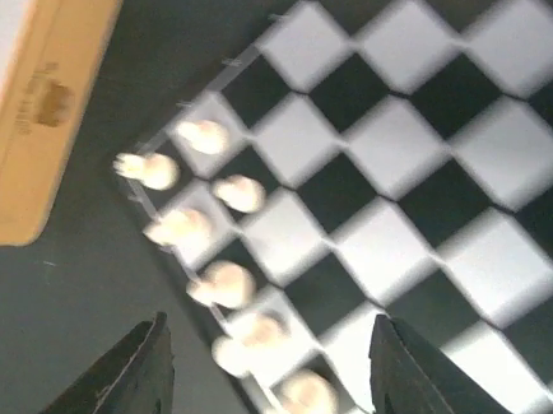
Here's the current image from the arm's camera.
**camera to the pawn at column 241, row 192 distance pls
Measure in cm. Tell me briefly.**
The z-distance from the camera to the pawn at column 241, row 192 is 23.0cm.

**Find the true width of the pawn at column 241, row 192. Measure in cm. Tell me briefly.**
The real-world width of the pawn at column 241, row 192 is close to 1.6cm.

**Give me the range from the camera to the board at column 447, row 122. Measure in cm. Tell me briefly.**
The board at column 447, row 122 appears at a camera distance of 20.6cm.

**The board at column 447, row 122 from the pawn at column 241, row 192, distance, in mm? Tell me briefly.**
The board at column 447, row 122 and the pawn at column 241, row 192 are 94mm apart.

